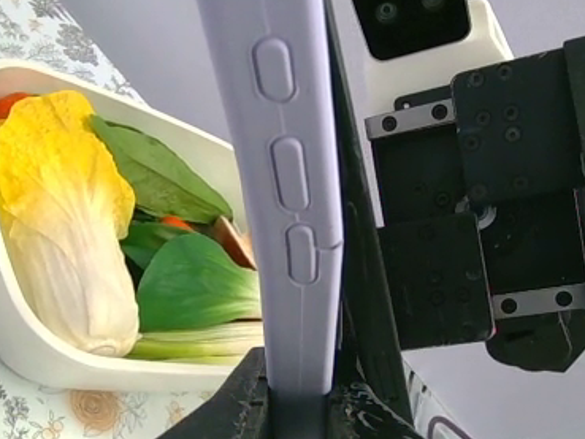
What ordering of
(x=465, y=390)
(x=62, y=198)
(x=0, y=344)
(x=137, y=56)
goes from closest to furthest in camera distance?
(x=0, y=344) → (x=62, y=198) → (x=137, y=56) → (x=465, y=390)

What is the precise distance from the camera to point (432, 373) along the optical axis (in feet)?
2.92

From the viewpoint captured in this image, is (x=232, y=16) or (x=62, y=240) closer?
(x=232, y=16)

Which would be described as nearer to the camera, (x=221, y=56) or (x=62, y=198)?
(x=221, y=56)

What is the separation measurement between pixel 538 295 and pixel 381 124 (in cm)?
9.0

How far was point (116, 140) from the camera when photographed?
0.53 metres

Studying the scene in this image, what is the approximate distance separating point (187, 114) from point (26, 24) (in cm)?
22.2

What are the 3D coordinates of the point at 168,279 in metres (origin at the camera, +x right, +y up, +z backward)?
(-0.095, -0.047, -0.475)

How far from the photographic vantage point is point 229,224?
0.66 meters

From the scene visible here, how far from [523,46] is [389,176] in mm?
523

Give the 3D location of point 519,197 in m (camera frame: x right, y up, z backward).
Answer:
(0.084, 0.008, -0.228)

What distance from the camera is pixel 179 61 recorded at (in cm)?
81.4

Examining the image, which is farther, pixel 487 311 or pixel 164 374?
pixel 164 374

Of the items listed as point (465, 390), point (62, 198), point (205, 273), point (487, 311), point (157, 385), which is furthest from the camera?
point (465, 390)

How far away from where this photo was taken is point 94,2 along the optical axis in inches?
32.23

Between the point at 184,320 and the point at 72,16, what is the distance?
20.19 inches

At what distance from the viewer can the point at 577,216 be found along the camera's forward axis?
0.23m

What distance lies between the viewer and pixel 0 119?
466mm

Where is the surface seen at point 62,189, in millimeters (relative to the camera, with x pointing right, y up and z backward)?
(-161, 20, -439)

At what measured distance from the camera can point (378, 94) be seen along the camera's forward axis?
10.21 inches

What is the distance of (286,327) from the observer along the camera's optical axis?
98mm

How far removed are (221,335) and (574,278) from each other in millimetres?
371

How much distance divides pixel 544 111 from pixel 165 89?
671 mm
